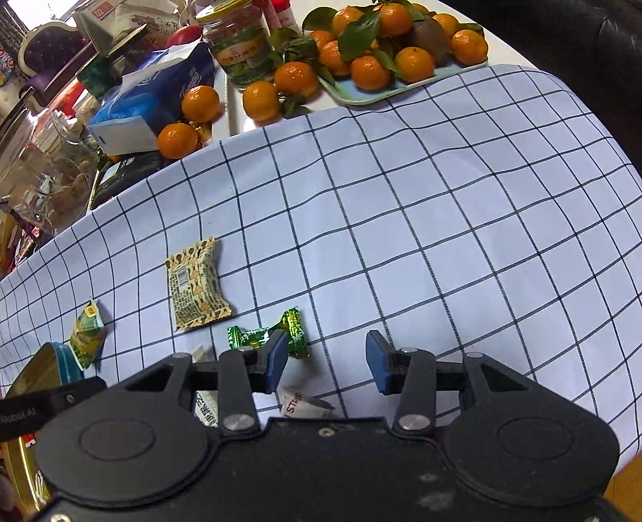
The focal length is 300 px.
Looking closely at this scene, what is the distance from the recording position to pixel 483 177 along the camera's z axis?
0.672 feet

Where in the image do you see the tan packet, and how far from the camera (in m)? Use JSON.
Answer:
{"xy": [197, 283], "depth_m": 0.206}

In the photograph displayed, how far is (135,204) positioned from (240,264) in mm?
139

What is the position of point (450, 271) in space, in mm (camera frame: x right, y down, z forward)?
(80, 5, 187)

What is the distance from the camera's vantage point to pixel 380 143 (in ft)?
0.78

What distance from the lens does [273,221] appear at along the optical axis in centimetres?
23.4

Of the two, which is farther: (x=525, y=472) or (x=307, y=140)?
(x=307, y=140)

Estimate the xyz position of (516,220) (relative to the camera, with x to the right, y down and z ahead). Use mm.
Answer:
(137, -32, 187)

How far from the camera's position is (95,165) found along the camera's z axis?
0.33 m

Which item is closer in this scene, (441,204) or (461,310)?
(461,310)

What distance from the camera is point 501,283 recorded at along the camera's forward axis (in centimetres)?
17.6

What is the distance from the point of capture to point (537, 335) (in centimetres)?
15.7

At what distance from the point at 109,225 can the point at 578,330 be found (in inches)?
16.69

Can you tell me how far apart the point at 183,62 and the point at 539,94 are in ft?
1.30

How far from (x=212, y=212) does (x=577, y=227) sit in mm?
308

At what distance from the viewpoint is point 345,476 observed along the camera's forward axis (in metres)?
0.04

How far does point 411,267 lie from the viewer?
0.639 ft

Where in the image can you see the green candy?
(264,333)

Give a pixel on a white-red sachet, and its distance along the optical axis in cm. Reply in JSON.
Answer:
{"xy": [301, 404], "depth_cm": 16.8}

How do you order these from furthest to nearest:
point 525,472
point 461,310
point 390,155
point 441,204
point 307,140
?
1. point 307,140
2. point 390,155
3. point 441,204
4. point 461,310
5. point 525,472
